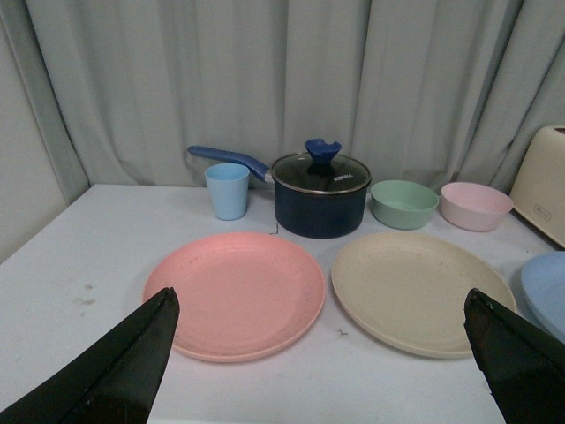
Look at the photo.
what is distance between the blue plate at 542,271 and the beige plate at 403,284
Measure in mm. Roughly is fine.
207 mm

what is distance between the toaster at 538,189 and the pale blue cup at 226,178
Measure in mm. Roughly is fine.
547 mm

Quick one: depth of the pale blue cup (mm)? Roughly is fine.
635 mm

